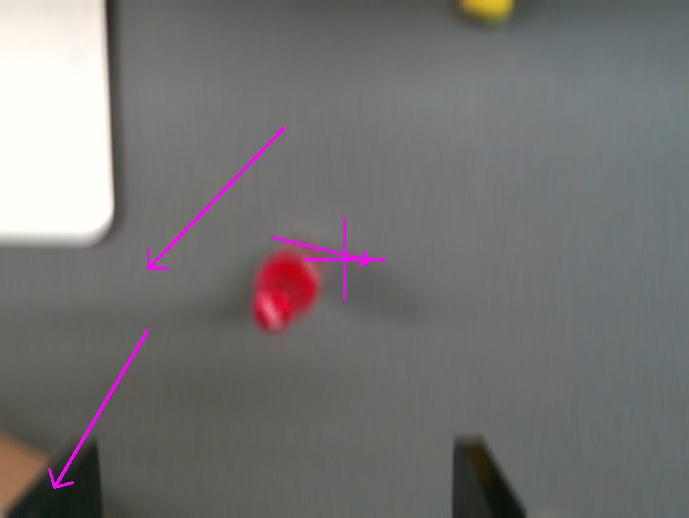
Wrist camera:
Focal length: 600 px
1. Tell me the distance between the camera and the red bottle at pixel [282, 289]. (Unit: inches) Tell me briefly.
17.3 in from the camera.
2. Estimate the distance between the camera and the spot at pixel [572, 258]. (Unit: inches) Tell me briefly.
Somewhere near 23.6 in.
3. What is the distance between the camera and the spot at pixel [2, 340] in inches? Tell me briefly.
The spot at pixel [2, 340] sits about 24.8 in away.
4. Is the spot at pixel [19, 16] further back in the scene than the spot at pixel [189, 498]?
nope
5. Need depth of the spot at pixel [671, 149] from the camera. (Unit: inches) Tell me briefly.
Close to 22.8 in.
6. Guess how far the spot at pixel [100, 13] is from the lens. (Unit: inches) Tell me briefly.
Somewhere near 22.0 in.
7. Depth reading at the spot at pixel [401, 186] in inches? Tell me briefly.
About 23.2 in from the camera.
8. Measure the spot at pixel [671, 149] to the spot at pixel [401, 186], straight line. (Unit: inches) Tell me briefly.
The distance is about 10.0 in.
